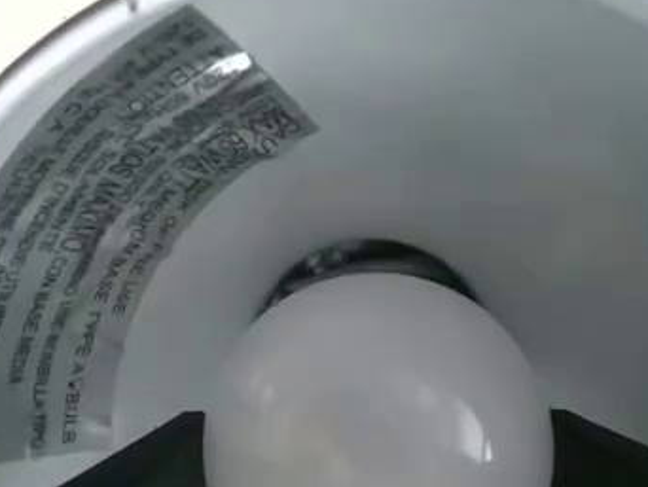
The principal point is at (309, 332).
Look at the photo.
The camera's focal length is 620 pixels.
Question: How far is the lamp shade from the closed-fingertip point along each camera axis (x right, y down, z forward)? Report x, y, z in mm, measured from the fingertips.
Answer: (-53, -24, -21)

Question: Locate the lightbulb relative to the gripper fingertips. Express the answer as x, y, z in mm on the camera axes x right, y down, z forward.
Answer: (-2, -1, -20)

